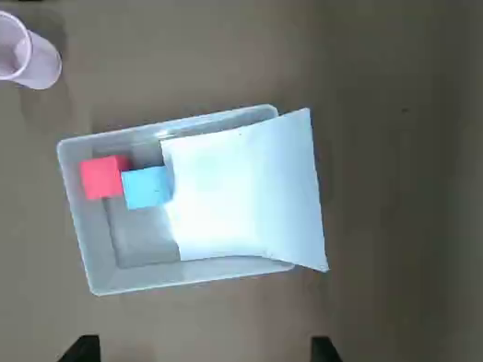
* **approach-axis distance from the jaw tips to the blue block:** 41.5 cm
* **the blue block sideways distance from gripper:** 12.5 cm left
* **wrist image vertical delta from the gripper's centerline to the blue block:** 6.1 cm up
